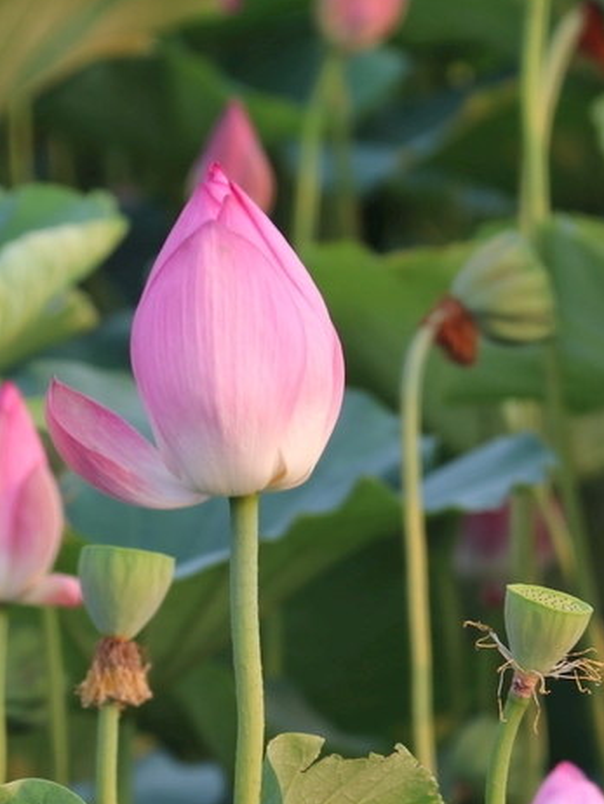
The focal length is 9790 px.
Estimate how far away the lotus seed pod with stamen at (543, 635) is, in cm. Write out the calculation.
Edge pixels: (544, 586), (544, 675)
Real span ≈ 3.0 cm
Apparent span = 675 − 586 = 89 px
Depth = focal length × real span ÷ apparent span = 9790 × 3.0 ÷ 89 = 330.0 cm
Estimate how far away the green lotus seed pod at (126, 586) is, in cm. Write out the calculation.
Edge pixels: (78, 574), (173, 574)
Real span ≈ 3.2 cm
Apparent span = 173 − 78 = 95 px
Depth = focal length × real span ÷ apparent span = 9790 × 3.2 ÷ 95 = 329.8 cm
